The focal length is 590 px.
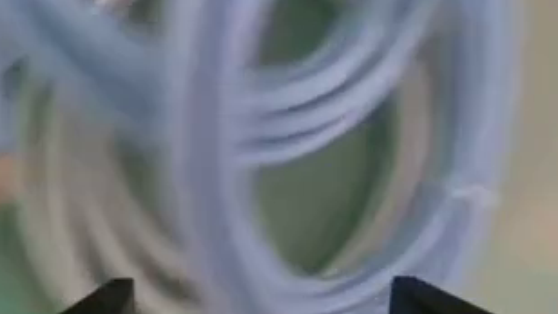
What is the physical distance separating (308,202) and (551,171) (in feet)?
0.410

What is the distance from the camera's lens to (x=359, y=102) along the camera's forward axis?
16.7 centimetres

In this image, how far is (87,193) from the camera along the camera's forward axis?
150mm

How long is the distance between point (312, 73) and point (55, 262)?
0.084m

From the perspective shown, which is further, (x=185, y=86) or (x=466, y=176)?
(x=466, y=176)

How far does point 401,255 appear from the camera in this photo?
7.65 inches

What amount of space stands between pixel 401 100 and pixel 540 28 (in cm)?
8.9

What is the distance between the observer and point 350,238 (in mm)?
204

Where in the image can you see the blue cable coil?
(328,135)

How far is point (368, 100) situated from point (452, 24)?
0.141 feet

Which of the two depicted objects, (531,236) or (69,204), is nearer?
(69,204)

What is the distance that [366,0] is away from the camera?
0.172 m

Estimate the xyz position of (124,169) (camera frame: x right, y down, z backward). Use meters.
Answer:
(-0.042, 0.003, -0.157)

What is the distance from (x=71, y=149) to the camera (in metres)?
0.146

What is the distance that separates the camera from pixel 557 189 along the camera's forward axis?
10.55 inches

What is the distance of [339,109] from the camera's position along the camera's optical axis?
163mm

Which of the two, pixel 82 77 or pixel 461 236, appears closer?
pixel 82 77

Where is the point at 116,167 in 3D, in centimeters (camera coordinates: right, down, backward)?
(-4.4, 0.3, -15.5)
